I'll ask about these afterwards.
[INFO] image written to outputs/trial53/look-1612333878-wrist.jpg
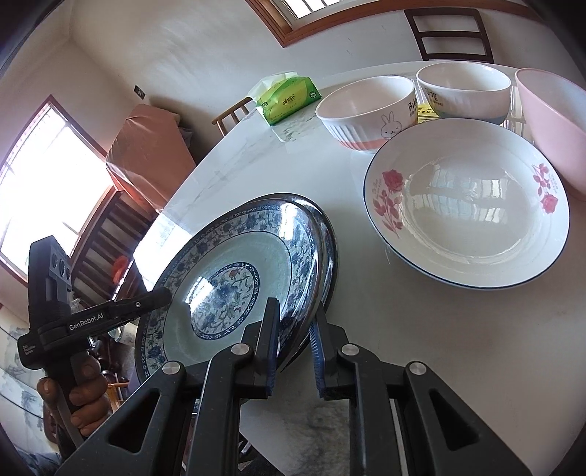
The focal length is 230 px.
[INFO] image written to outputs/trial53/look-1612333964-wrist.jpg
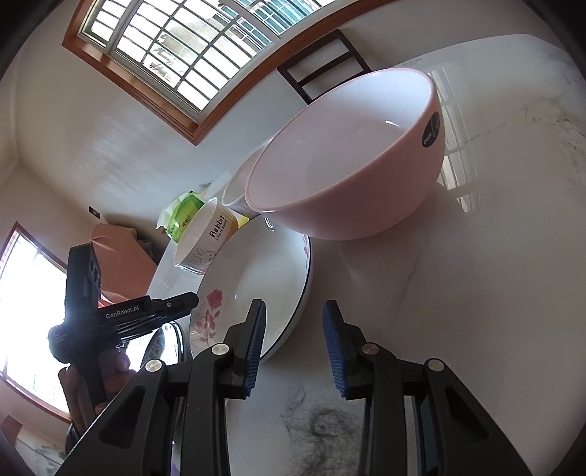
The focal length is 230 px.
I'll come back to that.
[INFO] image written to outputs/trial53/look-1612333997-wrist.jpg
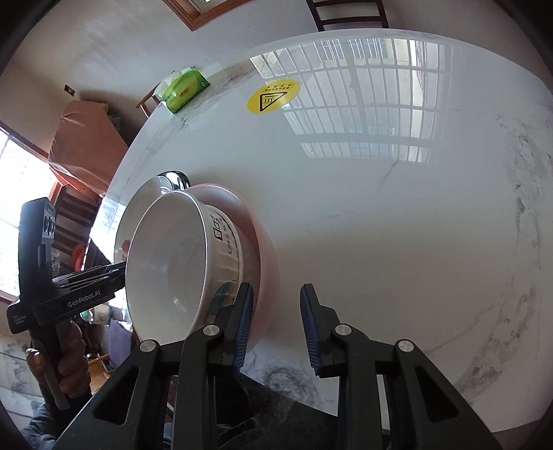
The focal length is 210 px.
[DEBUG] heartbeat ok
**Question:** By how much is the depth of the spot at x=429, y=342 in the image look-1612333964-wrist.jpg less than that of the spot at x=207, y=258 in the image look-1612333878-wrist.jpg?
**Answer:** 5.5 in

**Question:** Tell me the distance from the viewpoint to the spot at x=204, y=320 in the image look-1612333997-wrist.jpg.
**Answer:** 3.9 in

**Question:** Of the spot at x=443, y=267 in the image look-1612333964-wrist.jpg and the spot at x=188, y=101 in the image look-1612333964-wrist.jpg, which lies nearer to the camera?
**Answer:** the spot at x=443, y=267 in the image look-1612333964-wrist.jpg

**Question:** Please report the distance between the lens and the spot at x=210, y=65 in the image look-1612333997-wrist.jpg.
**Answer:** 21.9 in

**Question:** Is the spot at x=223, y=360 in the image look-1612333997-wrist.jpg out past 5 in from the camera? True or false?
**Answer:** false

